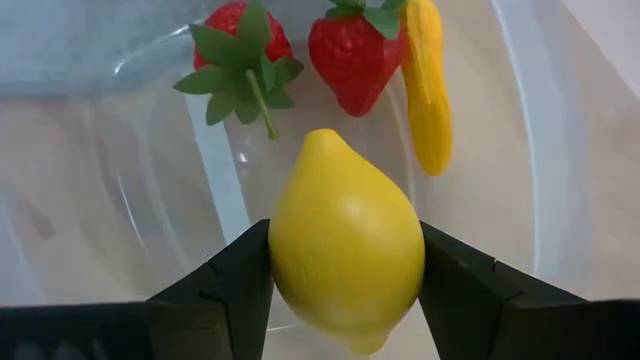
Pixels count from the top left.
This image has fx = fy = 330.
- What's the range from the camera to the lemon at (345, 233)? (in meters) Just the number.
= 0.080
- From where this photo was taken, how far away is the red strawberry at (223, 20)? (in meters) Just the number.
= 0.098
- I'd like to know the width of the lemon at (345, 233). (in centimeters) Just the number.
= 4.4
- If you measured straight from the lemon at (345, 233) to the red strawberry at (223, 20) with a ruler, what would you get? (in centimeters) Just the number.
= 7.3
